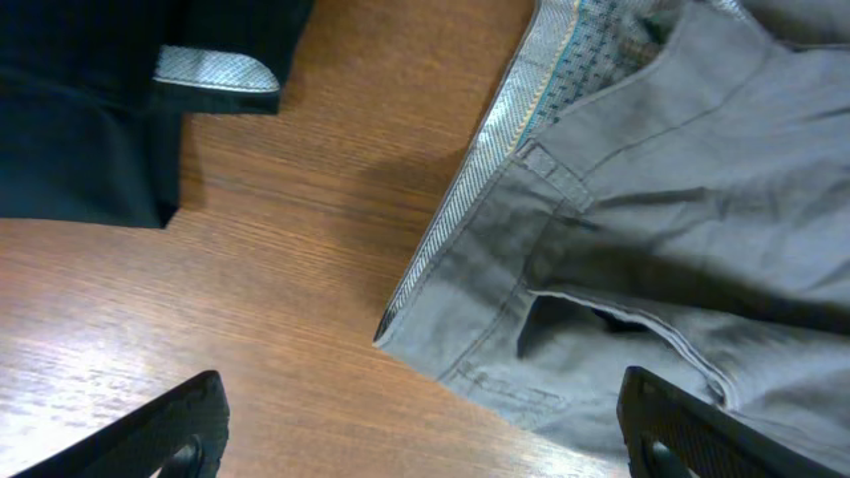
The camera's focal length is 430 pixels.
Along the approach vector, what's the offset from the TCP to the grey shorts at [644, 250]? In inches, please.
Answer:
About 4.6 in.
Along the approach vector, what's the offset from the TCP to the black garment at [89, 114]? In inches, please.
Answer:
About 5.1 in.
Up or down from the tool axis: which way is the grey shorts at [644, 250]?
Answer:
It's down.
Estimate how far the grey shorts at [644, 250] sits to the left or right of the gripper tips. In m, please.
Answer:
From here, 0.108 m to the right.
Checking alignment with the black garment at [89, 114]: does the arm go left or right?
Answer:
Left, I think.
